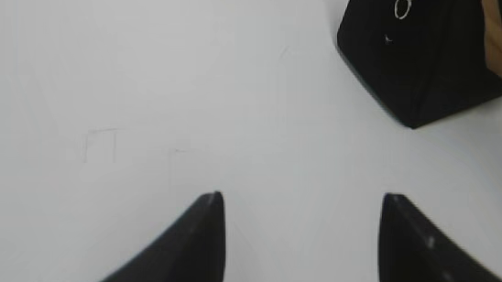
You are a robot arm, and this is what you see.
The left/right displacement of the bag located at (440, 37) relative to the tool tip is 4.5 in right.
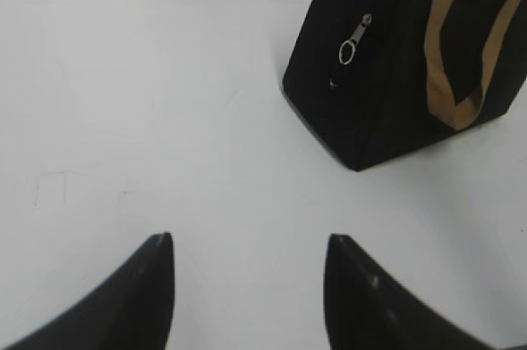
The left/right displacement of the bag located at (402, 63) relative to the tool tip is 4.9 in right.
